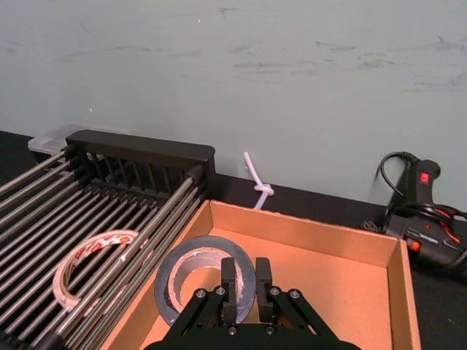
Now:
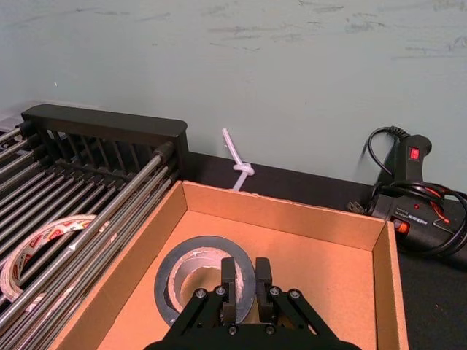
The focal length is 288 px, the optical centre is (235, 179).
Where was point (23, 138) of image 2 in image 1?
[66, 160]
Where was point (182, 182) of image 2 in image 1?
[209, 202]
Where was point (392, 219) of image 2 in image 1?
[404, 237]
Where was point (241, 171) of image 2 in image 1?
[261, 191]
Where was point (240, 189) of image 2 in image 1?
[262, 208]
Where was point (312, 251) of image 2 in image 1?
[330, 267]
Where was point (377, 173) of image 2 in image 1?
[390, 194]
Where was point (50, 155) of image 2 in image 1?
[87, 175]
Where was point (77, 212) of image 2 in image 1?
[114, 227]
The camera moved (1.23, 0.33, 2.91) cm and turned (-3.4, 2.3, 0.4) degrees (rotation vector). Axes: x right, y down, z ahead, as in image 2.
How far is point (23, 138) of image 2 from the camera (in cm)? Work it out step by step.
Same point in image 1: (66, 160)
Lens distortion: small
Without the rotation = (66, 160) rotated by (3.4, -2.3, -0.4) degrees = (49, 143)
Disparity in x = 49 − 23 = 26 px
Pixels from centre = 49 − 235 = -186 px
Depth = (focal length × move right − pixels from centre × move ahead) / disparity = (288 × 1.23 − (-186) × 2.91) / 26 = (354.24 − (-541.26)) / 26 = 895.5 / 26 = 34.4 cm
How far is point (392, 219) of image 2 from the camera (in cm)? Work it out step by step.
Same point in image 1: (404, 237)
Lens distortion: small
Without the rotation = (404, 237) rotated by (3.4, -2.3, -0.4) degrees = (388, 217)
Disparity in x = 388 − 392 = -4 px, too small to triangulate
Estimated depth ≈ 24.9 cm
